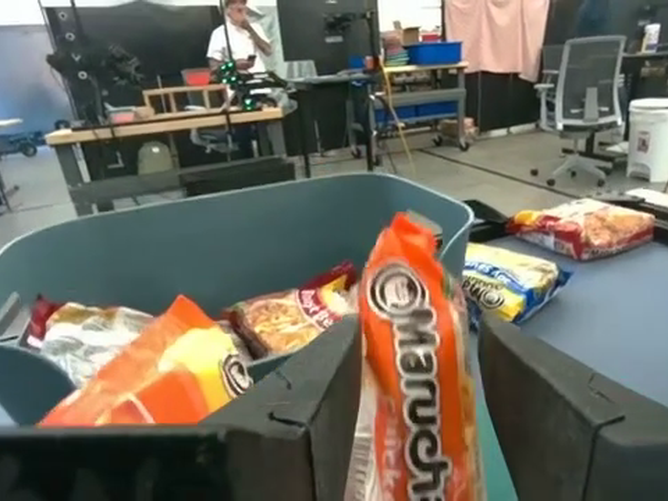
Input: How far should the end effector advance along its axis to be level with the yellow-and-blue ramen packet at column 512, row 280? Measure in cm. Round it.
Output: Approx. 26 cm
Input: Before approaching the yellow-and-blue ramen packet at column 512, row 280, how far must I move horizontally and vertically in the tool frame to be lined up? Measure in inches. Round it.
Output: 4 in to the right; 4 in down
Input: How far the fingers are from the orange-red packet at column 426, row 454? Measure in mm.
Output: Approx. 27 mm
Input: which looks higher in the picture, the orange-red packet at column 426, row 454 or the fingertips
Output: The fingertips
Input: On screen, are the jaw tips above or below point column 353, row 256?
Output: Below
